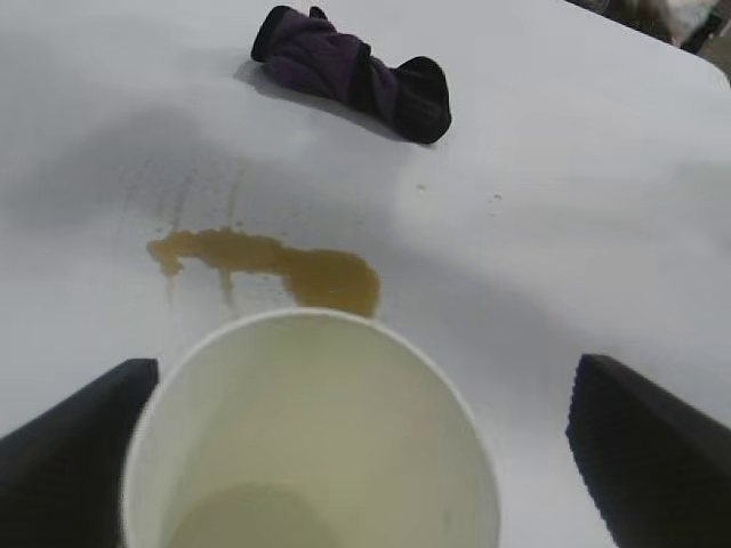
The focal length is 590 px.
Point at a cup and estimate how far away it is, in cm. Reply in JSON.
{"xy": [303, 430], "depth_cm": 15.3}
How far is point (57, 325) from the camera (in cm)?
18.2
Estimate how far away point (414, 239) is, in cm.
25.9
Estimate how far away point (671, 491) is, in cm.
8.9
